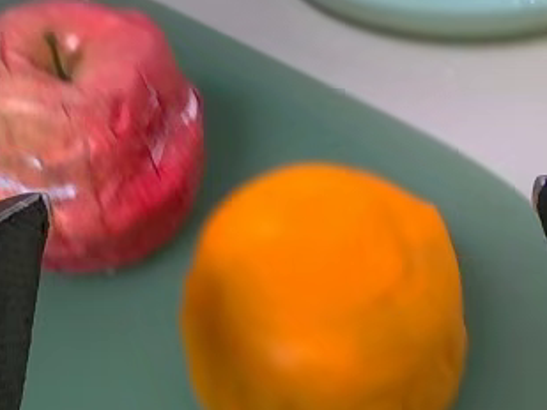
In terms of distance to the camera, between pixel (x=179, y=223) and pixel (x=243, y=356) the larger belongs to pixel (x=179, y=223).
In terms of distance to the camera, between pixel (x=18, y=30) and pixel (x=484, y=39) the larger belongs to pixel (x=484, y=39).
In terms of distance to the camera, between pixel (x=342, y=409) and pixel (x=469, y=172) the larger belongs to pixel (x=469, y=172).
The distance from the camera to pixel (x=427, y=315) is 14.3 cm.
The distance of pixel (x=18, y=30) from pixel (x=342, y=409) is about 13.6 cm.
